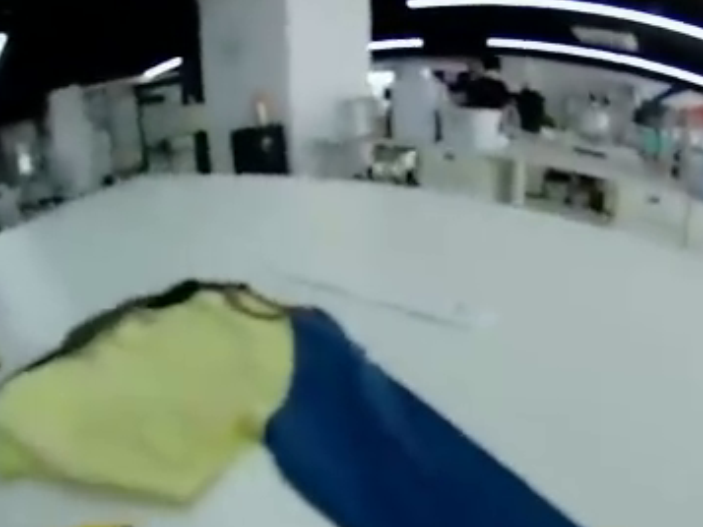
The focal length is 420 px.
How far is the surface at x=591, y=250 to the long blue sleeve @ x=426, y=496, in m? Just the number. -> 0.58
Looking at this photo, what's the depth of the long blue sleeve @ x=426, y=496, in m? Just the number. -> 0.24
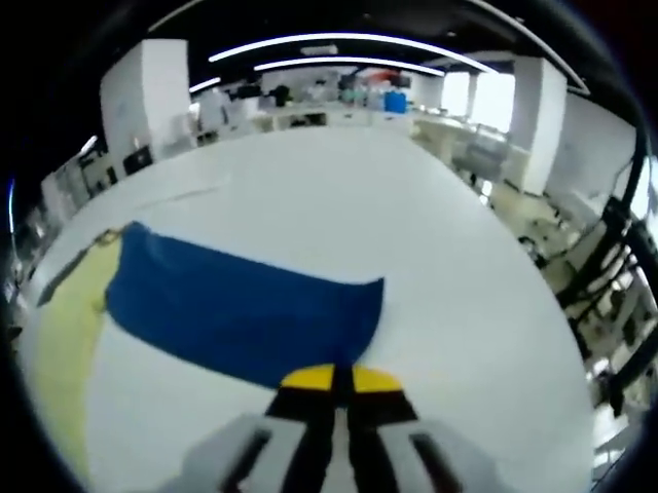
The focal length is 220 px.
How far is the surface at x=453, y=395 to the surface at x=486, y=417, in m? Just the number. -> 0.03
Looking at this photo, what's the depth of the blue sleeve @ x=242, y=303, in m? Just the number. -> 0.17
